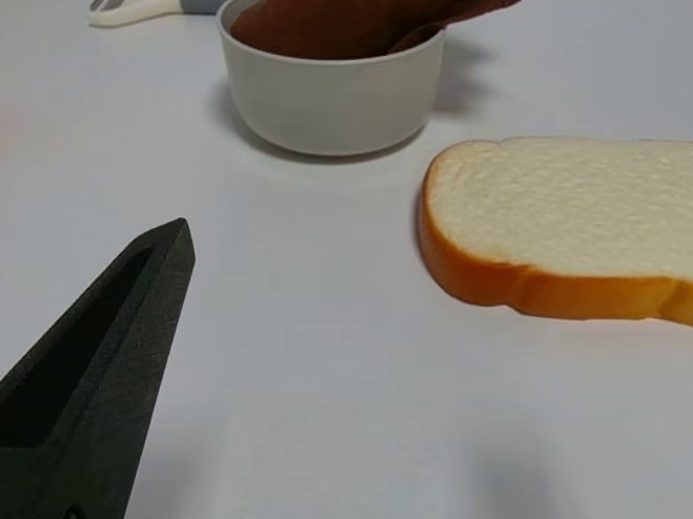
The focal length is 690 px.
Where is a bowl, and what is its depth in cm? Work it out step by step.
Position in the image: (331, 102)
Edge pixels: (222, 47), (431, 110)
Size in pixels = sqrt((431 - 222)^2 + (110 - 47)^2) = 218 px
Real size ≈ 10.6 cm
Depth = focal length * real size / size in pixels = 690 * 10.6 / 218 = 33.6 cm
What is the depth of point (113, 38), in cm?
45.2
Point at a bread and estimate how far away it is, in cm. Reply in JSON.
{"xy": [571, 225], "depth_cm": 27.4}
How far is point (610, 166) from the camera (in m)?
0.31
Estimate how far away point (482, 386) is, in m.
0.24
